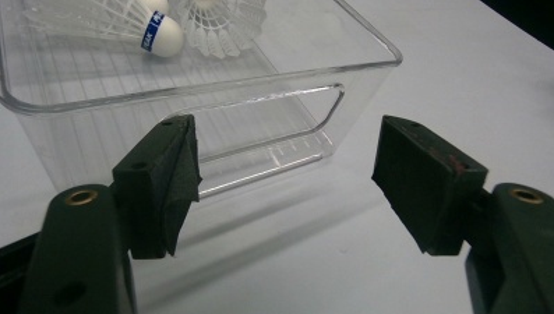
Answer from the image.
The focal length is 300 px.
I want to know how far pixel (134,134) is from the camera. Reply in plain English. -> Pixel (134,134) is at a depth of 94 mm.
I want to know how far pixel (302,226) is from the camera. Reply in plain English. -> Pixel (302,226) is at a depth of 162 mm.
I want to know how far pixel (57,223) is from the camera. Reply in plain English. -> Pixel (57,223) is at a depth of 62 mm.
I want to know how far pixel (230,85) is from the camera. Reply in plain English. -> Pixel (230,85) is at a depth of 101 mm.
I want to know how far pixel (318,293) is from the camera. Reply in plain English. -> Pixel (318,293) is at a depth of 143 mm.
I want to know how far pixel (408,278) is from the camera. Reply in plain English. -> Pixel (408,278) is at a depth of 163 mm.
